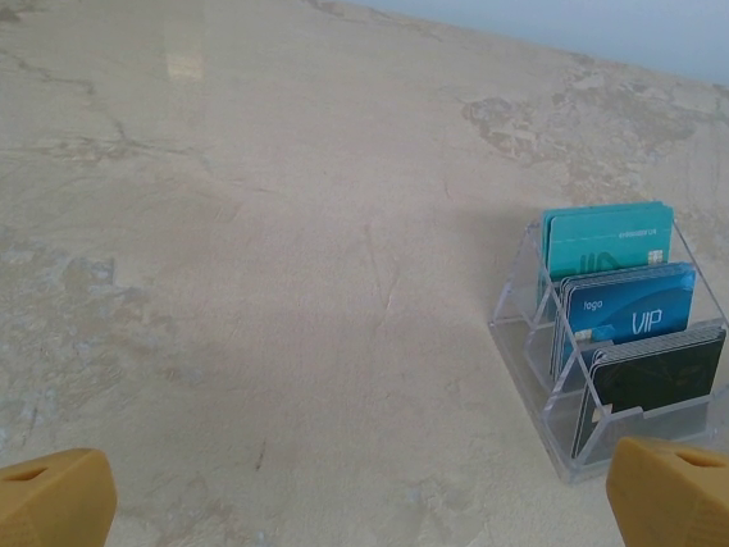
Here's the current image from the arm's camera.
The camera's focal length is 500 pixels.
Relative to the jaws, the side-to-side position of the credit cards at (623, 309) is 13.9 centimetres right.
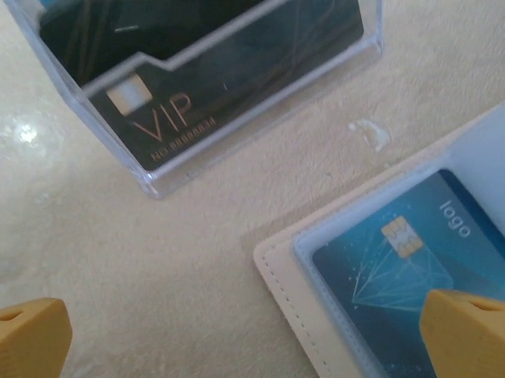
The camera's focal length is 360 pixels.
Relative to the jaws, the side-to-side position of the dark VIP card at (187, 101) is 1.7 centimetres left.
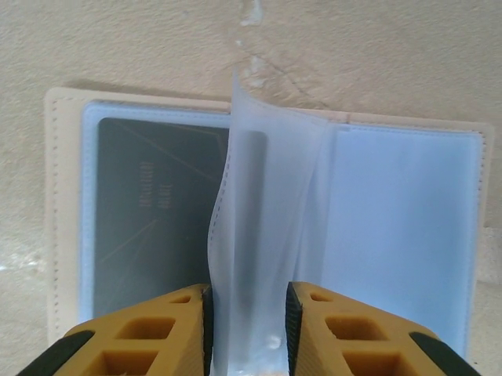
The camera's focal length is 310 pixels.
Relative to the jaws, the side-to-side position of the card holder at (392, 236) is 5.6 centimetres right.
